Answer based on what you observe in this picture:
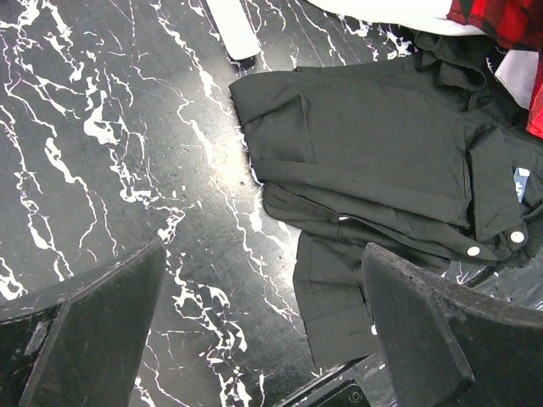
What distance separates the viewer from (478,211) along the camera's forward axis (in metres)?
0.351

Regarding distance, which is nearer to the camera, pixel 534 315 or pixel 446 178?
pixel 534 315

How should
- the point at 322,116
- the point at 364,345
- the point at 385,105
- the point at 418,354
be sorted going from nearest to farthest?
the point at 418,354 → the point at 322,116 → the point at 385,105 → the point at 364,345

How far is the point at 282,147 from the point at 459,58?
0.779 feet

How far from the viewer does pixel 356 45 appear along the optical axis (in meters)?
0.381

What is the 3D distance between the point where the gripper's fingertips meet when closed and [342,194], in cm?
19.0

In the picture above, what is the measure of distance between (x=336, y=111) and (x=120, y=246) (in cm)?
26.0

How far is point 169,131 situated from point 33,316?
0.313 m

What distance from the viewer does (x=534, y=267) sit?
399 millimetres

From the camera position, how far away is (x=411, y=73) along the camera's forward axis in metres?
0.378

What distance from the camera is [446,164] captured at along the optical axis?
34.2cm

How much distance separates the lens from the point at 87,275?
99 mm

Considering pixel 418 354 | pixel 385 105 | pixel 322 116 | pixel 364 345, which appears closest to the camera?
pixel 418 354

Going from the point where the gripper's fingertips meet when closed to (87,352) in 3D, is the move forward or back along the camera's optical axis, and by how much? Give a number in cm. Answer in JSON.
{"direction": "back", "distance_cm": 6.3}

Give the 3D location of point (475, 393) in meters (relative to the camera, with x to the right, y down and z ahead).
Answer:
(0.045, 0.040, 0.070)

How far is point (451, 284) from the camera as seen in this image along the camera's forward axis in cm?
9.3

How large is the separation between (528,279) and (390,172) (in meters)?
0.238

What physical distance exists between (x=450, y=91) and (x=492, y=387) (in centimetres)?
38.8

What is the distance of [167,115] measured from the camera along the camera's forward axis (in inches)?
14.04

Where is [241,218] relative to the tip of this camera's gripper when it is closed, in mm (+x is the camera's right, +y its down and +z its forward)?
(-24, -5, 212)

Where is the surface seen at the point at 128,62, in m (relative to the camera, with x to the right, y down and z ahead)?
(-0.147, -0.154, 0.354)

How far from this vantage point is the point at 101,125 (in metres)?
0.349

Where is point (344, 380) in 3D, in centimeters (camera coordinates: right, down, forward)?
(8.9, 19.6, 37.1)

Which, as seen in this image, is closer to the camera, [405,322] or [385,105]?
[405,322]

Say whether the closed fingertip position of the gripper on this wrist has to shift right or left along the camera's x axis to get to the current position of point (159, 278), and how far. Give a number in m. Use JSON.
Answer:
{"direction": "left", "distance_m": 0.044}

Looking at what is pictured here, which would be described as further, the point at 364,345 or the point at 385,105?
the point at 364,345

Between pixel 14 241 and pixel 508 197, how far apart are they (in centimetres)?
51.6
